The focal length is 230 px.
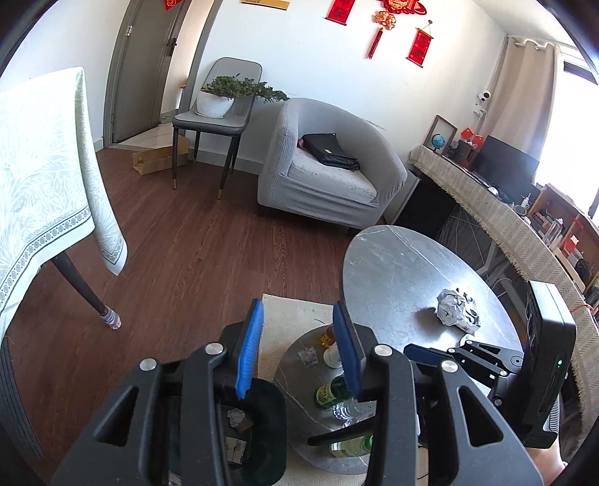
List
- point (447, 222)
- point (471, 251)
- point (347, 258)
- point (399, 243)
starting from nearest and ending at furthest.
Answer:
point (347, 258) < point (399, 243) < point (471, 251) < point (447, 222)

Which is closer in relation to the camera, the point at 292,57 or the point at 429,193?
the point at 292,57

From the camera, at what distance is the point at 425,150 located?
4.726ft

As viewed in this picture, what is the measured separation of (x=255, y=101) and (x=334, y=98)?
53.6 centimetres

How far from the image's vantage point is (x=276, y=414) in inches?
14.42

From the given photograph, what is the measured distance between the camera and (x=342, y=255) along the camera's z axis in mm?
1229

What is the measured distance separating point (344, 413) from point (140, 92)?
271.5cm

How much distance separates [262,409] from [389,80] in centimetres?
188.0

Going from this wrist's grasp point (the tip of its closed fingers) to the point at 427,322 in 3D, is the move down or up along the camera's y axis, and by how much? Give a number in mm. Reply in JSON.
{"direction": "down", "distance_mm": 69}

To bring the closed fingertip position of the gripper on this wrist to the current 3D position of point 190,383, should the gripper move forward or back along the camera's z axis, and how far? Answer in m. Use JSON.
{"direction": "back", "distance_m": 0.074}

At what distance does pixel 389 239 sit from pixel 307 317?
1.766 feet

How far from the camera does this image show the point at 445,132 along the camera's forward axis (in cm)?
139.5

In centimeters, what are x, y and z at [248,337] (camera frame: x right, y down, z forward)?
(-1.9, 3.6, 8.6)

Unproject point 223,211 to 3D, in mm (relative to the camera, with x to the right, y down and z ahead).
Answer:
(-397, -195, 1189)

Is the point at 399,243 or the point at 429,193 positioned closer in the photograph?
the point at 399,243

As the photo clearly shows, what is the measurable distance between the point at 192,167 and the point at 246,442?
1640 mm

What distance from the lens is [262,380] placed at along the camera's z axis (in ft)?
1.195

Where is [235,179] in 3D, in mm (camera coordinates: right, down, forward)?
(-429, -477, 1513)

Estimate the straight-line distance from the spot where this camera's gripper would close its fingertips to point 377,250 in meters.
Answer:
0.272

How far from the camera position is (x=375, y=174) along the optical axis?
1.183 metres

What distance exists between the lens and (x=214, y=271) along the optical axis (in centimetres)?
87.5

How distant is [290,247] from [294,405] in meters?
0.778

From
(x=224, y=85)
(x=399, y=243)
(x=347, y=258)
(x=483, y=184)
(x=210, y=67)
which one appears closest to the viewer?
(x=347, y=258)

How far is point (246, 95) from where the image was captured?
1.084 metres

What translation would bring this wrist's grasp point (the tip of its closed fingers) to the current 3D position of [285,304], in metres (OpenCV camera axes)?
(-0.047, 0.182, 0.738)

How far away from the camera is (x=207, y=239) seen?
39.25 inches

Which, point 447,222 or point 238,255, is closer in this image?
point 238,255
